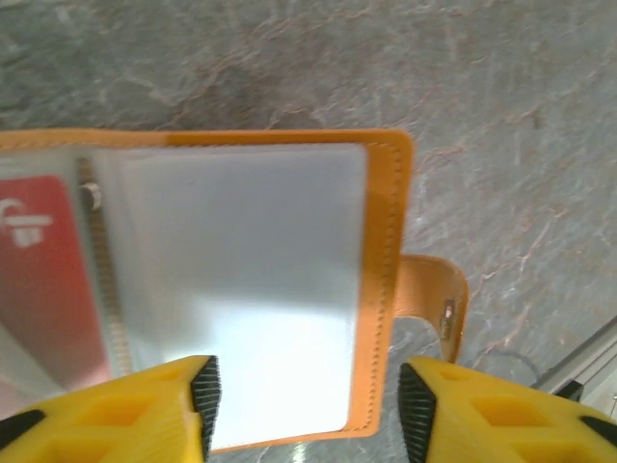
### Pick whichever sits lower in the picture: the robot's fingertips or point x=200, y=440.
point x=200, y=440

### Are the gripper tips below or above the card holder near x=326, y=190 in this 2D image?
below

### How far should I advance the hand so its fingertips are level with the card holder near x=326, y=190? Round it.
~2 centimetres

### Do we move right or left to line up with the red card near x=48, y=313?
left

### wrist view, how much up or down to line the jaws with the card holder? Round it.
4 centimetres up

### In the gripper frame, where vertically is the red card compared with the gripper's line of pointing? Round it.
2 centimetres up

